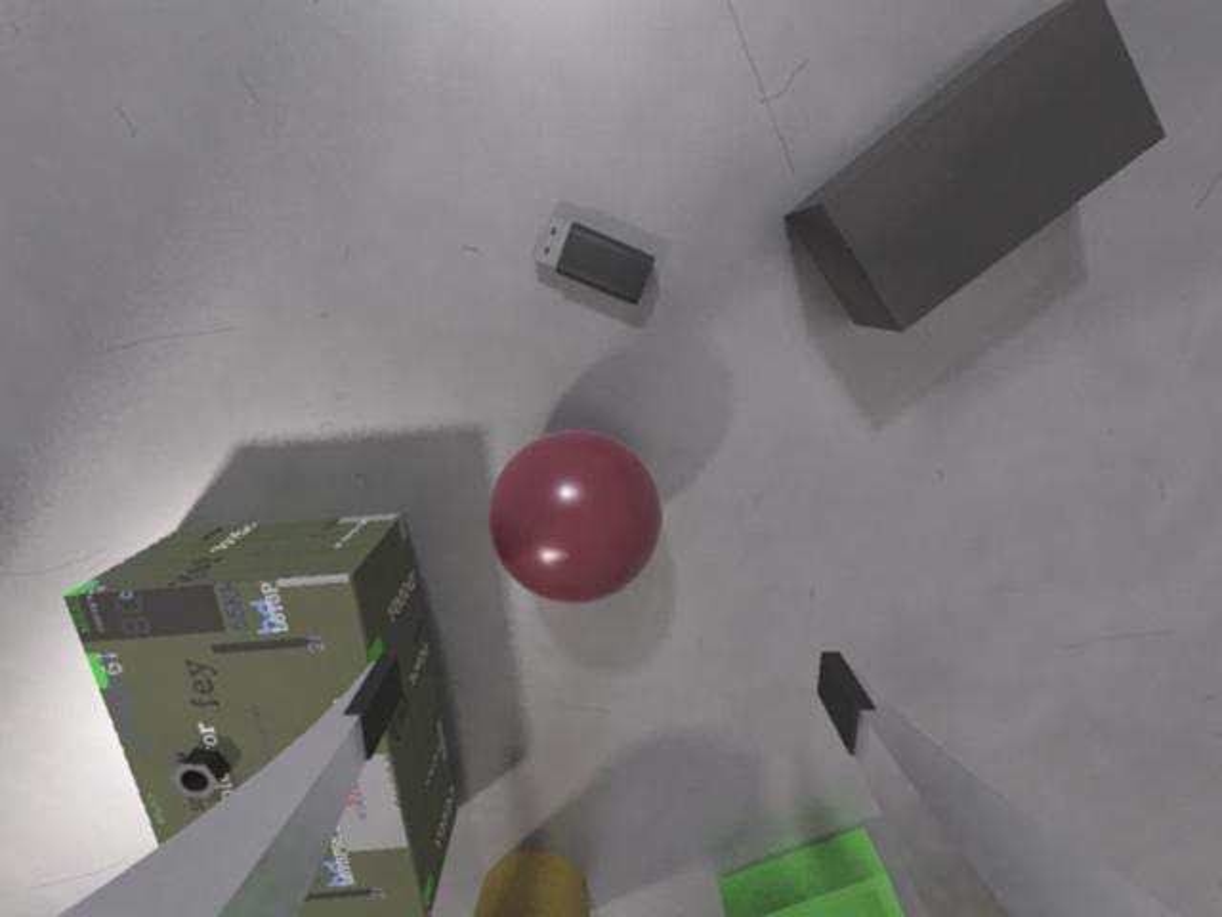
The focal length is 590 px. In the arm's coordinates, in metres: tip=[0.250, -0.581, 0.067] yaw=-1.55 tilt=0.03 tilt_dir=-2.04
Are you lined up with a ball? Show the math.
Ball: pixel (575, 516)
Where the gripper would land: (606, 596)
Gap right in the picture ≈ -0.008 m
Gap up in the picture ≈ 0.035 m
Picture right, in the arm's axes = (cos(yaw), sin(yaw)) = (cos(-1.55), sin(-1.55)) = (0.021, -1.000)
Picture up, in the arm's axes = (-sin(yaw), cos(yaw)) = (1.000, 0.021)
Move = gap right × picture right + gap up × picture up = -0.008 × (0.021, -1.000) + 0.035 × (1.000, 0.021) = (0.035, 0.009) m
New position = tip + move = (0.250, -0.581) + (0.035, 0.009) = (0.285, -0.572) m
Length of the move = √(0.035² + 0.009²) = 0.036 m
Lined up (within 0.02 m)? 0.036 ≥ 0.02, so no
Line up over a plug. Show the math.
Plug: pixel (592, 258)
Where the gripper would land: (606, 596)
Gap right in the picture ≈ -0.002 m
Gap up in the picture ≈ 0.106 m
Picture right, in the arm's axes = (cos(yaw), sin(yaw)) = (cos(-1.55), sin(-1.55)) = (0.021, -1.000)
Picture up, in the arm's axes = (-sin(yaw), cos(yaw)) = (1.000, 0.021)
Move = gap right × picture right + gap up × picture up = -0.002 × (0.021, -1.000) + 0.106 × (1.000, 0.021) = (0.106, 0.004) m
New position = tip + move = (0.250, -0.581) + (0.106, 0.004) = (0.356, -0.577) m
Length of the move = √(0.106² + 0.004²) = 0.106 m
Lined up before moving (within 0.02 m)? 0.106 ≥ 0.02, so no
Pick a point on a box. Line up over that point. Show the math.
Box: pixel (264, 673)
Where the gripper would land: (606, 596)
Gap right in the picture ≈ -0.107 m
Gap up in the picture ≈ -0.017 m
Picture right, in the arm's axes = (cos(yaw), sin(yaw)) = (cos(-1.55), sin(-1.55)) = (0.021, -1.000)
Picture up, in the arm's axes = (-sin(yaw), cos(yaw)) = (1.000, 0.021)
Move = gap right × picture right + gap up × picture up = -0.107 × (0.021, -1.000) + (-0.017) × (1.000, 0.021) = (-0.019, 0.107) m
New position = tip + move = (0.250, -0.581) + (-0.019, 0.107) = (0.231, -0.474) m
Length of the move = √((-0.019)² + 0.107²) = 0.109 m
Lined up before moving (within 0.02 m)? 0.109 ≥ 0.02, so no
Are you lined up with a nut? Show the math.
Nut: pixel (195, 776)
Where the gripper would land: (606, 596)
Gap right in the picture ≈ -0.134 m
Gap up in the picture ≈ -0.054 m
Picture right, in the arm's axes = (cos(yaw), sin(yaw)) = (cos(-1.55), sin(-1.55)) = (0.021, -1.000)
Picture up, in the arm's axes = (-sin(yaw), cos(yaw)) = (1.000, 0.021)
Move = gap right × picture right + gap up × picture up = -0.134 × (0.021, -1.000) + (-0.054) × (1.000, 0.021) = (-0.057, 0.133) m
New position = tip + move = (0.250, -0.581) + (-0.057, 0.133) = (0.193, -0.448) m
Length of the move = √((-0.057)² + 0.133²) = 0.145 m
Lined up (within 0.02 m)? 0.145 ≥ 0.02, so no
